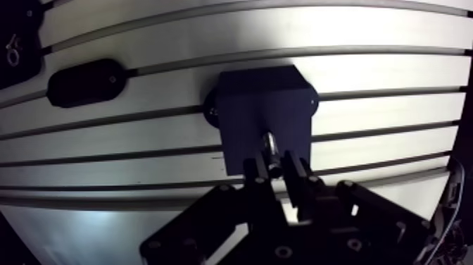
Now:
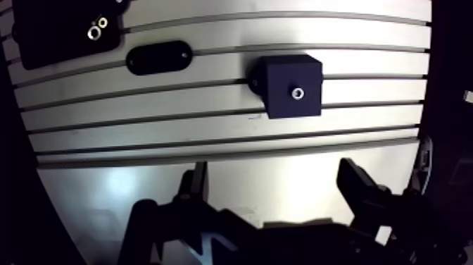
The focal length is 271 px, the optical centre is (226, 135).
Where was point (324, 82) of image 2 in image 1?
[322, 104]
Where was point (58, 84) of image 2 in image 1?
out of view
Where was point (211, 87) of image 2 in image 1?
[157, 119]
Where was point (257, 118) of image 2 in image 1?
hidden
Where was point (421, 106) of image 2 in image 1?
[456, 127]
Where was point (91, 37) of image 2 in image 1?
[10, 63]
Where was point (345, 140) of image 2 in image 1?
[351, 179]
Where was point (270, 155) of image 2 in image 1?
hidden
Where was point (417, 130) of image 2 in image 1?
[447, 158]
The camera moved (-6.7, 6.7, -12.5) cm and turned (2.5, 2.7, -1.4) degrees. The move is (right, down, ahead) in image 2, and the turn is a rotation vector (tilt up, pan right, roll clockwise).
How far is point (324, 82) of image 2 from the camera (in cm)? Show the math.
Match in image 1: (322, 104)
Lens distortion: too large to triangulate
Estimated depth ≈ 40.9 cm
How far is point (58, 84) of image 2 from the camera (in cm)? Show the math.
Match in image 1: out of view, so can't triangulate
Estimated depth ≈ 40.7 cm
